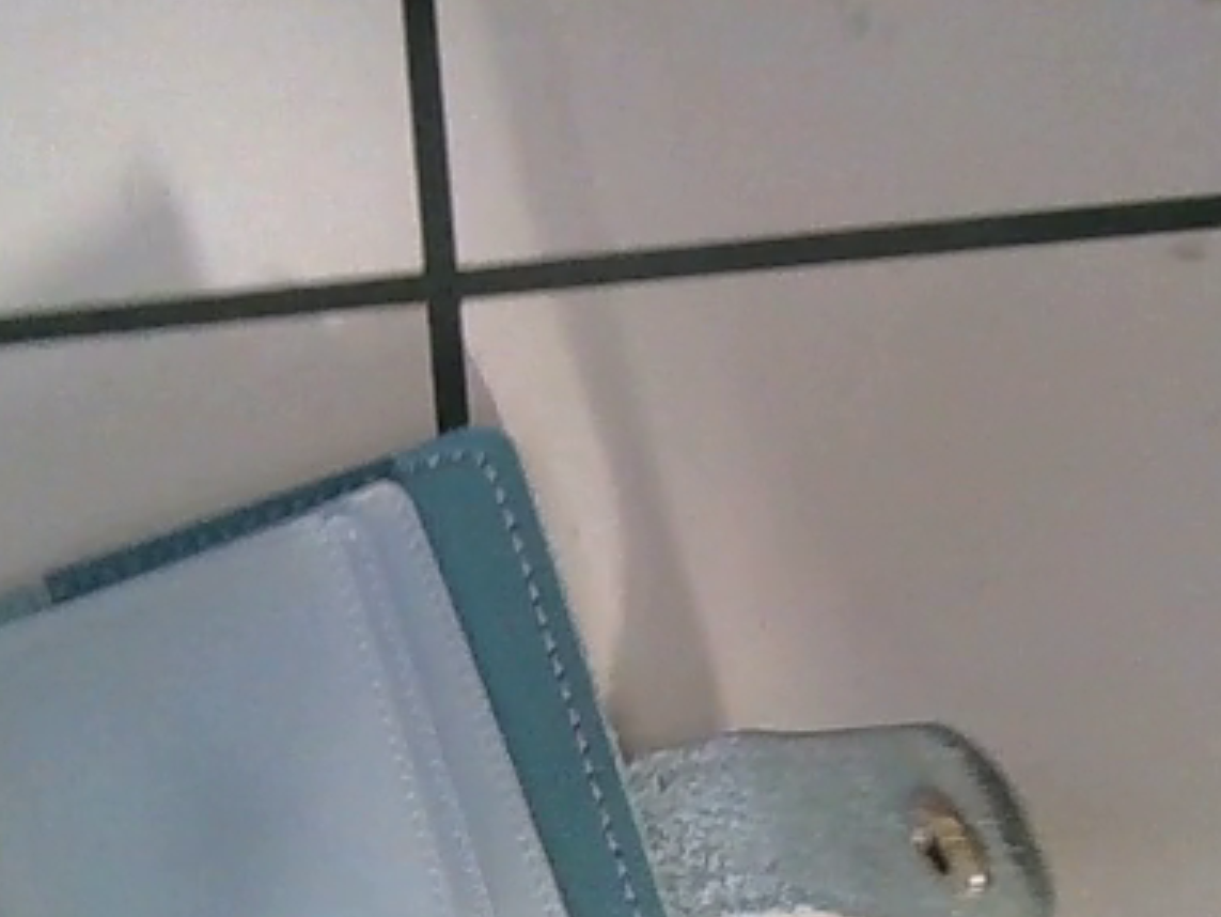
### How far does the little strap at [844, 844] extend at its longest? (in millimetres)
44 mm end to end.

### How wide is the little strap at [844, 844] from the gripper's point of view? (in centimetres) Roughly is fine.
Somewhere near 2 cm.

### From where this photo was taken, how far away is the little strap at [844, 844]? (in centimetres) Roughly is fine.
14 cm, roughly.

